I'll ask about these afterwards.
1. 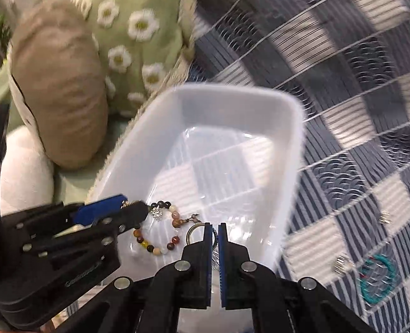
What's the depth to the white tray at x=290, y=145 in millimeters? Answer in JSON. {"result_mm": 188}
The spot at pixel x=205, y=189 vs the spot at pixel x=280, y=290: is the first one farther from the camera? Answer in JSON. {"result": true}
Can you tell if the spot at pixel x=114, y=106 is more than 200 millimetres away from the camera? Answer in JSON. {"result": true}
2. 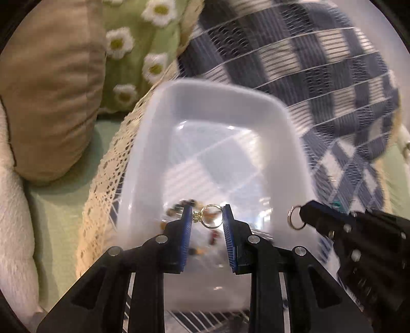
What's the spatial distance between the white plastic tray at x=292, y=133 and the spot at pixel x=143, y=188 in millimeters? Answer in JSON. {"result_mm": 211}
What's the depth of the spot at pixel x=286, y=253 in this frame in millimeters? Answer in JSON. {"result_mm": 68}
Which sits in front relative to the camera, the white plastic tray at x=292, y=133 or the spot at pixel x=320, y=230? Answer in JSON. {"result": "spot at pixel x=320, y=230"}
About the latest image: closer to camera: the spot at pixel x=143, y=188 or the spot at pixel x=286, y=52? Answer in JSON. {"result": "spot at pixel x=143, y=188"}
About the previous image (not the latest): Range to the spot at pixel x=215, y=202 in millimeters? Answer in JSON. {"result_mm": 246}
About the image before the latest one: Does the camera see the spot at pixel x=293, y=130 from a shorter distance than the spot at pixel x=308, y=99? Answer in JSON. {"result": true}
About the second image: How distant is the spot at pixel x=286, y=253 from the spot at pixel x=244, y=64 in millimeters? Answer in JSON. {"result_mm": 301}
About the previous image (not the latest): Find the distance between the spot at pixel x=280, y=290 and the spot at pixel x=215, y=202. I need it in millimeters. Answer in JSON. {"result_mm": 188}
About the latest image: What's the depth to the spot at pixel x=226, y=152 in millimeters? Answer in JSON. {"result_mm": 250}
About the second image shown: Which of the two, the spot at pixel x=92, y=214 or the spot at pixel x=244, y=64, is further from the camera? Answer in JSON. {"result": "spot at pixel x=244, y=64"}
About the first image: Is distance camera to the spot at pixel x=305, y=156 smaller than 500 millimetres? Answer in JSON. {"result": true}
